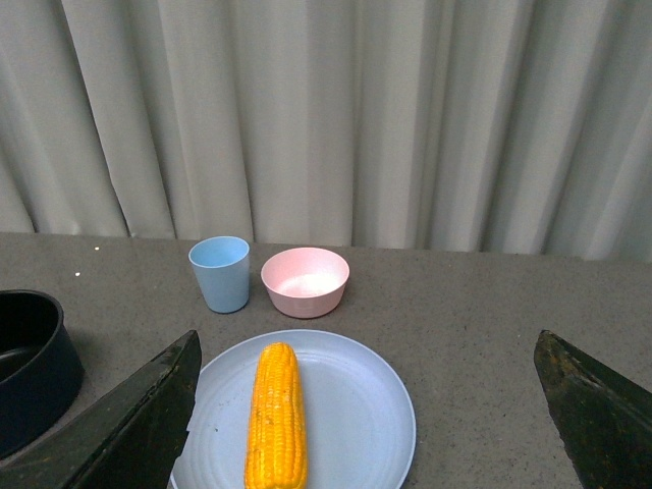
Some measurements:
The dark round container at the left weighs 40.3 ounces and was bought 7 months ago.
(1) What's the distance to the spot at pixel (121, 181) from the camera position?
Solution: The spot at pixel (121, 181) sits about 65.5 centimeters away.
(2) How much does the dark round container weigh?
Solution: 40.3 ounces
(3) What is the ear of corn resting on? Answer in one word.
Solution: Plate
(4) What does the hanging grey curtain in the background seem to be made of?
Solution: Fabric
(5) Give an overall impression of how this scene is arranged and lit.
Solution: A few simple items are gathered on the left and middle of a brownish-grey surface, with the right side mostly empty. The light is soft and even, and a pale grey backdrop fills the upper part of the view. Dark gripper fingers reach in from both sides.
